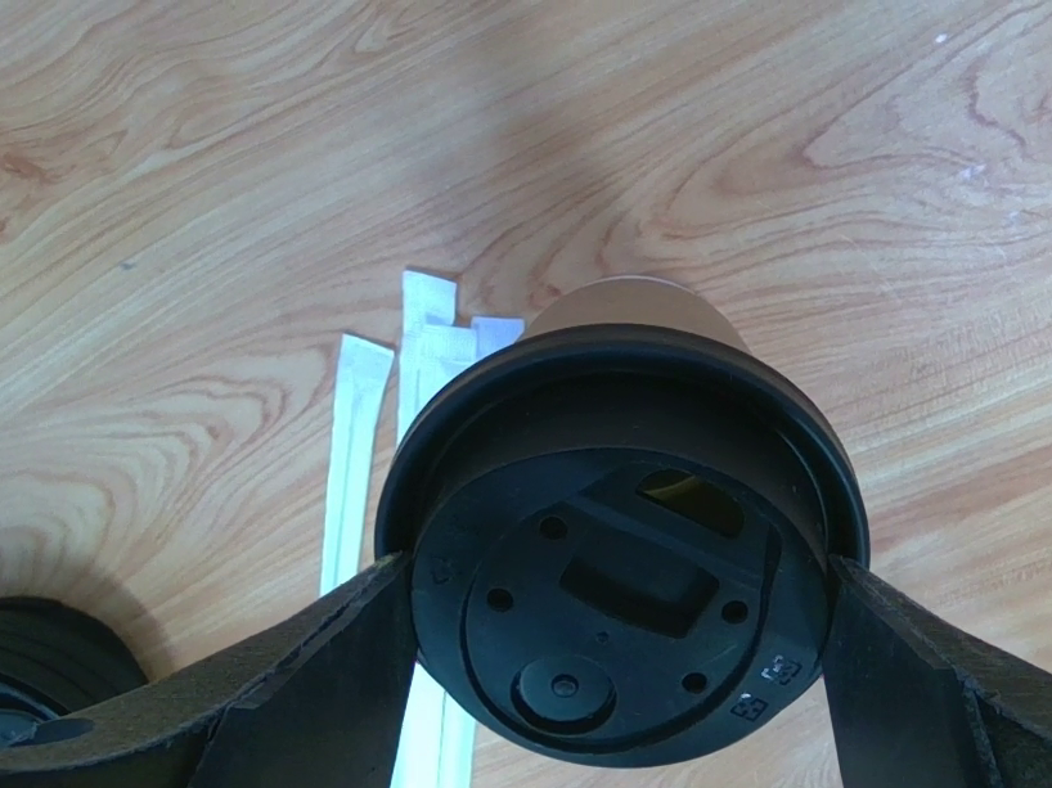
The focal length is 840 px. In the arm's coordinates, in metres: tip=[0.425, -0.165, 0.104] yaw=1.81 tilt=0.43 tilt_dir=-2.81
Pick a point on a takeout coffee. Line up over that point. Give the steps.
Takeout coffee: pixel (623, 580)
Going straight down, the gripper lands at: (619, 577)
Error right in the image ≈ 0.000 m
Error up in the image ≈ 0.002 m
Image right, in the arm's axes = (cos(yaw), sin(yaw)) = (cos(1.81), sin(1.81)) = (-0.237, 0.972)
Image up, in the arm's axes = (-sin(yaw), cos(yaw)) = (-0.972, -0.237)
Move = error right × image right + error up × image up = 0.000 × (-0.237, 0.972) + 0.002 × (-0.972, -0.237) = (-0.002, 0.000) m
Goal = tip + move = (0.425, -0.165) + (-0.002, 0.000) = (0.423, -0.165) m
Length of the move = √((-0.002)² + 0.000²) = 0.002 m
Lined up to begin with (within 0.02 m)? 0.002 < 0.02, so yes
